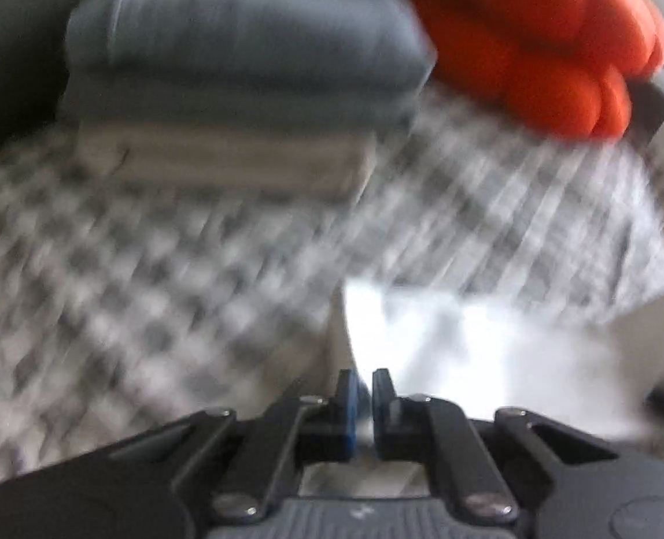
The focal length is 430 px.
Work out how far the point at (351, 42) is from the camera's viewpoint.
209 mm, roughly.

what is distance of the point at (98, 44) to the camera
The depth is 170 mm.

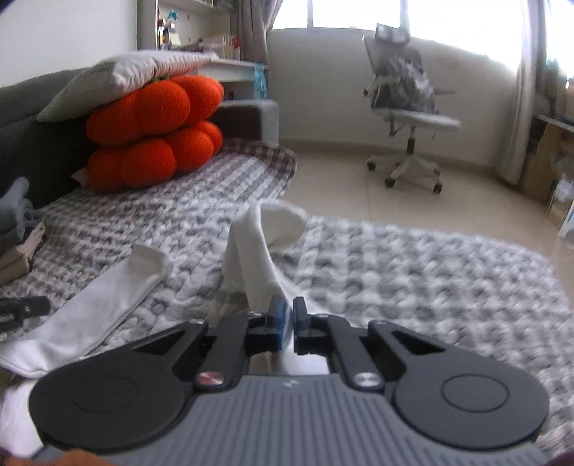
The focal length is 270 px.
Work out how far the point at (417, 303) is from the camera's viewpoint.
225 mm, roughly.

what is distance of the point at (233, 77) to the camera
The depth is 1370 mm.

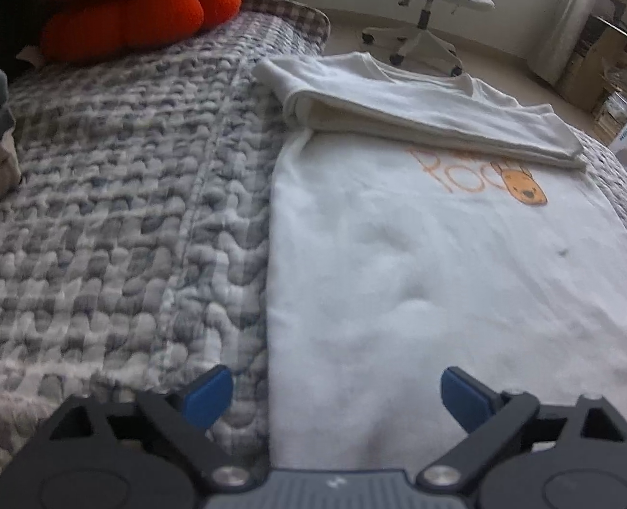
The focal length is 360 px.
Work out how far the point at (96, 369) is from the camera's viewpoint.
157 mm, roughly.

what is distance of the point at (620, 314) to the camera
The depth is 205 mm.

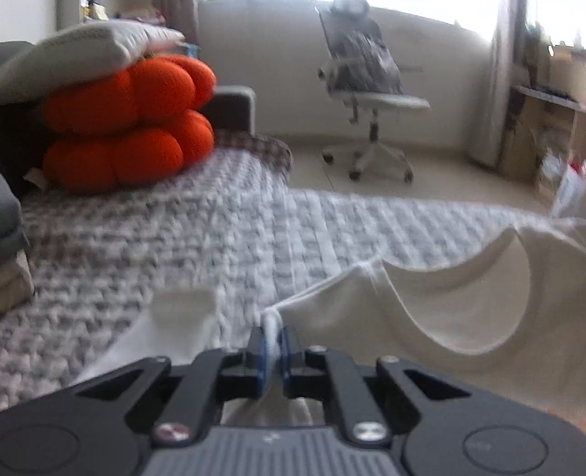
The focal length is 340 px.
Work out how far the point at (351, 431) is from the camera's viewpoint.
59 mm, roughly.

what is distance of the point at (411, 226) to the camera
The depth is 431 mm.

